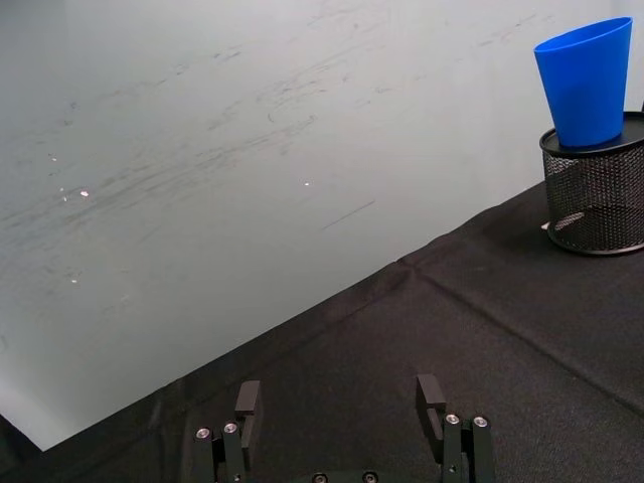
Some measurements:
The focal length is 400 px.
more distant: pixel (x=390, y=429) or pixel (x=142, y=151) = Pixel (x=142, y=151)
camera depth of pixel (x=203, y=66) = 592 millimeters
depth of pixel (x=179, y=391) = 387 millimeters
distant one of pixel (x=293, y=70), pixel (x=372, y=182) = Pixel (x=372, y=182)
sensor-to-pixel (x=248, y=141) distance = 645 millimeters
